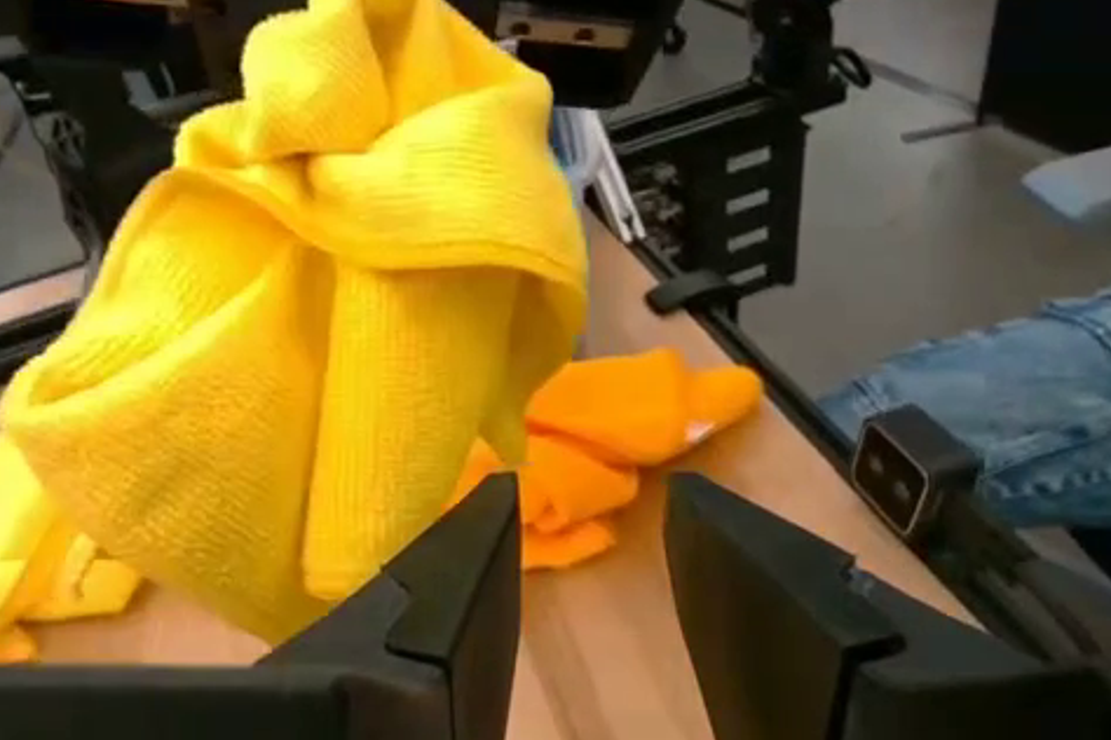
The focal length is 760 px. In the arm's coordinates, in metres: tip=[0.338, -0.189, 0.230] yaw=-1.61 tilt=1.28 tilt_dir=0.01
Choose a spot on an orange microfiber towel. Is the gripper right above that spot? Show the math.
Orange microfiber towel: pixel (626, 408)
Where the gripper would land: below the image
Offset right in the image: about 0.015 m
Offset up in the image: about 0.235 m
Image right, in the arm's axes = (cos(yaw), sin(yaw)) = (cos(-1.61), sin(-1.61)) = (-0.039, -0.999)
Image up, in the arm's axes = (-sin(yaw), cos(yaw)) = (0.999, -0.039)
Move = offset right * image right + offset up * image up = 0.015 * (-0.039, -0.999) + 0.235 * (0.999, -0.039) = (0.234, -0.024) m
New position = tip + move = (0.338, -0.189) + (0.234, -0.024) = (0.572, -0.213) m
Length of the move = sqrt(0.234^2 + (-0.024)^2) = 0.235 m
Lined up (within 0.02 m)? 0.235 >= 0.02, so no
